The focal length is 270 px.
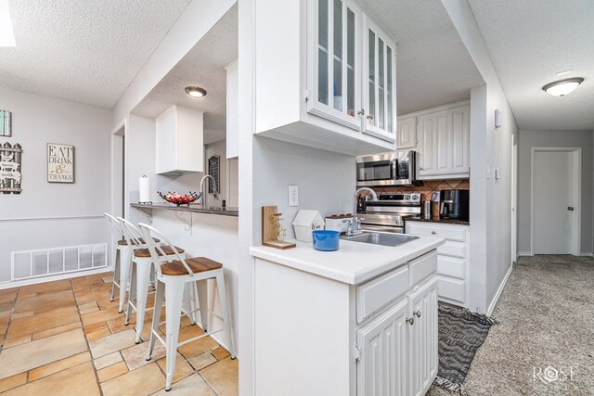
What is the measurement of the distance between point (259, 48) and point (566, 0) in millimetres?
2198

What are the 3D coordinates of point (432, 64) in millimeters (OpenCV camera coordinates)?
(1079, -1068, 2121)

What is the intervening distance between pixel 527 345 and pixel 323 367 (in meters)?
2.01

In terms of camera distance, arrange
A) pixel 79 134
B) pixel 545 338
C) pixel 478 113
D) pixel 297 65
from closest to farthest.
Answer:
1. pixel 297 65
2. pixel 545 338
3. pixel 478 113
4. pixel 79 134

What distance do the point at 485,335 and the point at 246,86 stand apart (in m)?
2.61

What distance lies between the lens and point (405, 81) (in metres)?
2.46

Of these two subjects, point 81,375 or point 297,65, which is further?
point 81,375

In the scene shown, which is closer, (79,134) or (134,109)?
(134,109)

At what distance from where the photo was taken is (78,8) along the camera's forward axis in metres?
2.00

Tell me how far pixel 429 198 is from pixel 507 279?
1.53 m

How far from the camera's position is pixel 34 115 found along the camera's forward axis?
3533 mm

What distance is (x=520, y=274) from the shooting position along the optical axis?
3914mm

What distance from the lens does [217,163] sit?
5.59 metres

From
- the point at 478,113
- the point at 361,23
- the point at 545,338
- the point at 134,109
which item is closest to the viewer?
the point at 361,23

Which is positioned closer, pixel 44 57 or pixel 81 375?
pixel 81 375

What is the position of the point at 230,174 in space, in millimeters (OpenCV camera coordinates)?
(-1345, -470, 5379)

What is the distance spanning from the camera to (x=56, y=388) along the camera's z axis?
158cm

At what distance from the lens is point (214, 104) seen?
3.05m

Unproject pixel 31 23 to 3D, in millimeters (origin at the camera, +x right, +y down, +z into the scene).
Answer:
(-2154, -1413, 2150)

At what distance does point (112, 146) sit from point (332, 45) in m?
4.12

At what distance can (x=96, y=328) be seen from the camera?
2.25 metres

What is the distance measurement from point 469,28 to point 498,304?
8.72 ft

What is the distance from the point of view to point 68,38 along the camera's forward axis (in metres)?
2.35
